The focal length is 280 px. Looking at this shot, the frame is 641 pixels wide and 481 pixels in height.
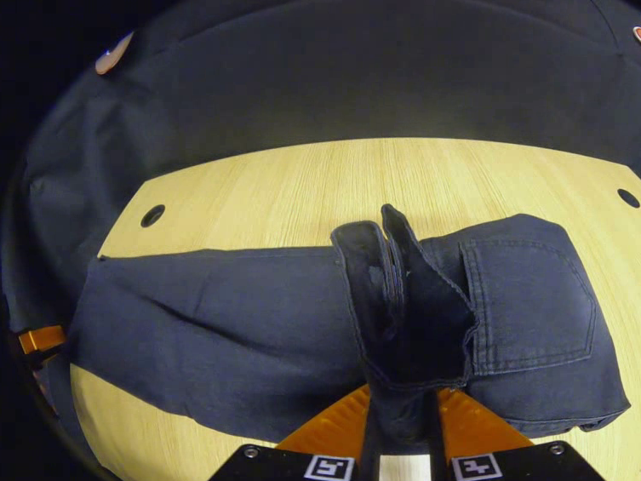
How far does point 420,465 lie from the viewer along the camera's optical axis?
124 millimetres

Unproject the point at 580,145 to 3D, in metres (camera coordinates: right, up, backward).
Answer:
(0.433, 0.224, -0.291)

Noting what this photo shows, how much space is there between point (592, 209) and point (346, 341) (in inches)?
15.29

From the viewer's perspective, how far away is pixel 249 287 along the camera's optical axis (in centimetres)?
24.9

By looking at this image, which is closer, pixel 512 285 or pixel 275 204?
pixel 512 285

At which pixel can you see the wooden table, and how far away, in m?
(362, 180), 0.381 m

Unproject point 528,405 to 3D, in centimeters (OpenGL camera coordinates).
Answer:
(11.9, -11.4, -9.9)

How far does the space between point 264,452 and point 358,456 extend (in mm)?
34

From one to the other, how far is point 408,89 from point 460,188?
18.1 cm

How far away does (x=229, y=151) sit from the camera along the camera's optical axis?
464 millimetres

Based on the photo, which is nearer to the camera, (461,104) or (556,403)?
(556,403)

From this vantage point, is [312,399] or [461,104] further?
[461,104]

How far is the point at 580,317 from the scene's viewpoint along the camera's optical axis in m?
0.12

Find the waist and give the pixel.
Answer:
(404, 300)

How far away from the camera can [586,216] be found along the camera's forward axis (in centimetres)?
23.4

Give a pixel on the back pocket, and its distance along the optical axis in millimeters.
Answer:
[533, 300], 147 millimeters

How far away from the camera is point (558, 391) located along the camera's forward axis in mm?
98

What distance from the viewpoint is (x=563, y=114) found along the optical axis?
0.849 ft

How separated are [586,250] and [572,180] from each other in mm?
165

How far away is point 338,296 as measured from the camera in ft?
0.72
